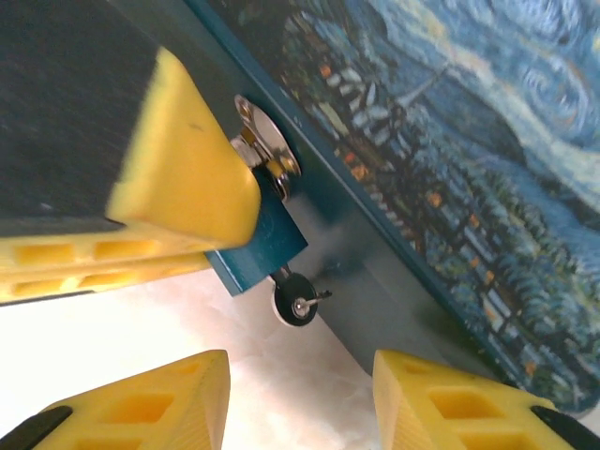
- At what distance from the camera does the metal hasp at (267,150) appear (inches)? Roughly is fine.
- Roughly 4 in
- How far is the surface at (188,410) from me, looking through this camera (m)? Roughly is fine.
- Roughly 0.06 m
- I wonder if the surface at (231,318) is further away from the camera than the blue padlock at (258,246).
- Yep
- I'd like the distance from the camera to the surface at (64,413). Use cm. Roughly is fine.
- Roughly 6 cm
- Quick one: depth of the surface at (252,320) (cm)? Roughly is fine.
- Roughly 16 cm
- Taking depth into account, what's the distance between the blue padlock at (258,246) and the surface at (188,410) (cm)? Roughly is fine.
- Roughly 4 cm
